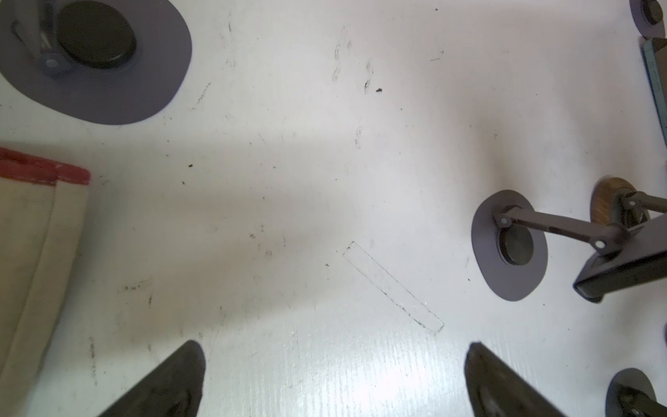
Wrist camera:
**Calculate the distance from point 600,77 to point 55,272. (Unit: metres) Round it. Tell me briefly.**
Just about 0.51 metres.

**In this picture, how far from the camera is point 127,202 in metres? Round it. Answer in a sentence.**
It's 0.14 metres away.

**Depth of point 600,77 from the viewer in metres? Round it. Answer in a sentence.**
Its depth is about 0.31 metres.

